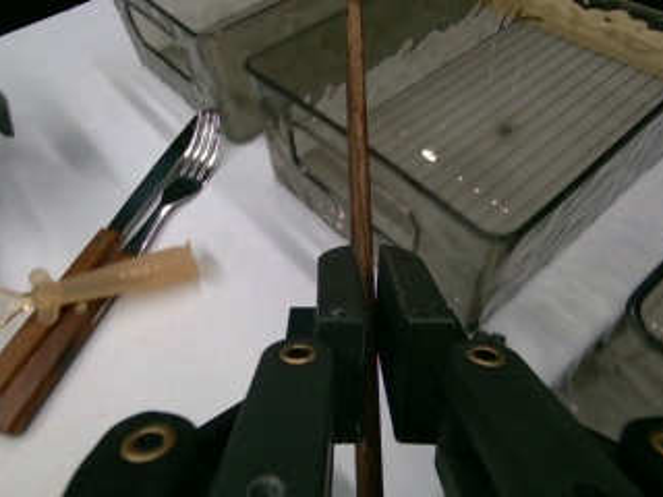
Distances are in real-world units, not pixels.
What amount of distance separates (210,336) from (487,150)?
193 millimetres

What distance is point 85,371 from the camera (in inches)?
8.32

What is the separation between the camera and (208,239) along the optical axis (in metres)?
0.25

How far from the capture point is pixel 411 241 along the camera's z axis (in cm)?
18.7

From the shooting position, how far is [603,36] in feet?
1.05

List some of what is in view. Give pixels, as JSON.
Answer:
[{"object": "clear plastic spoon", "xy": [48, 297]}, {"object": "brown chopstick", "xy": [357, 133]}]

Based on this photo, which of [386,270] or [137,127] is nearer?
[386,270]

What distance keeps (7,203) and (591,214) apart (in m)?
0.34

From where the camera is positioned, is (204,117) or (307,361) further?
(204,117)

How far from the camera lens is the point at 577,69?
314 mm

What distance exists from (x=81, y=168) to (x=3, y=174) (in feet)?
0.19

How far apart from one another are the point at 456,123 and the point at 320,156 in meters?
0.12

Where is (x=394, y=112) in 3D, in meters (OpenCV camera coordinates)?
(0.042, -0.091, 0.302)

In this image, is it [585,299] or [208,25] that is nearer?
[585,299]

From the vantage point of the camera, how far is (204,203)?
0.880 feet

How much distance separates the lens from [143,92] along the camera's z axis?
1.121 ft

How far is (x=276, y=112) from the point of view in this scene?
0.703 ft

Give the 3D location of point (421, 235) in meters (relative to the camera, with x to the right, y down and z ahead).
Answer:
(0.035, -0.005, 0.178)
